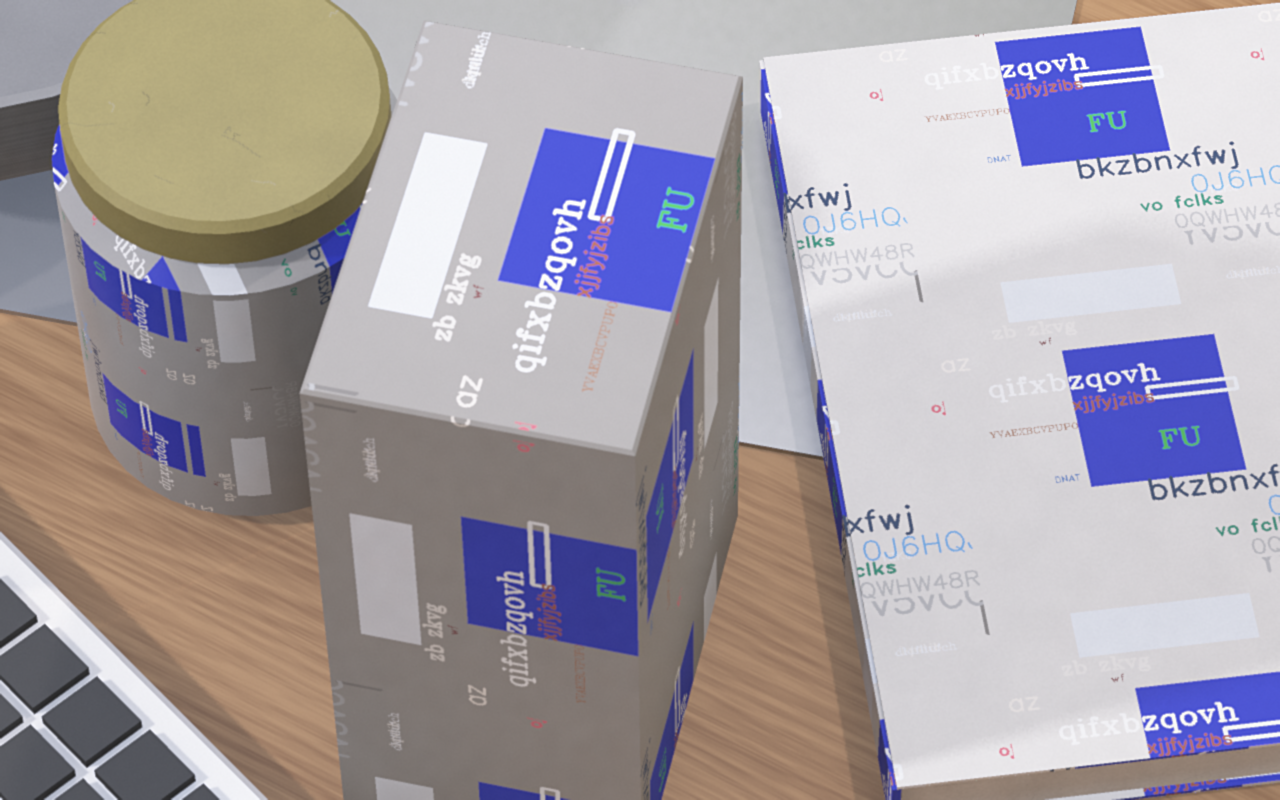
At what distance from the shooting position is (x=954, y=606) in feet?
3.864

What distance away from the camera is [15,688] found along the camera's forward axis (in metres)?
1.168

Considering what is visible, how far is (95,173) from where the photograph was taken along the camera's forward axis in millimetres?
1131

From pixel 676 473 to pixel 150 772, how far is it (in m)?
0.148

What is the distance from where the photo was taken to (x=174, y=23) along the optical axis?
3.792 feet

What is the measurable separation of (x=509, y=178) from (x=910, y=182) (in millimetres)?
205

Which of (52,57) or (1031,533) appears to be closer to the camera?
(1031,533)

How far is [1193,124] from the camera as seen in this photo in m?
1.258

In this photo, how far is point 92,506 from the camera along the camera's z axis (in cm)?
121.9

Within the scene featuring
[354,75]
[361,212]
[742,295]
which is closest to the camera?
[361,212]

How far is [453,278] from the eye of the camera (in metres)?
1.051

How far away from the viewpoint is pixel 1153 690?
3.820ft

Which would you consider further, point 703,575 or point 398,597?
point 703,575

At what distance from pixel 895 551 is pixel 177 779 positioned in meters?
0.172

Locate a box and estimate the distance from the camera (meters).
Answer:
[529,422], 1.030 meters

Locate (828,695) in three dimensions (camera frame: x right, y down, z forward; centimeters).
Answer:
(4.3, 6.8, 118.7)

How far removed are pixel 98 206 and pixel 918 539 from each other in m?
0.204

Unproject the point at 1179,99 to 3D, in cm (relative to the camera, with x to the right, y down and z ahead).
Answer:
(13.1, -7.3, 126.2)
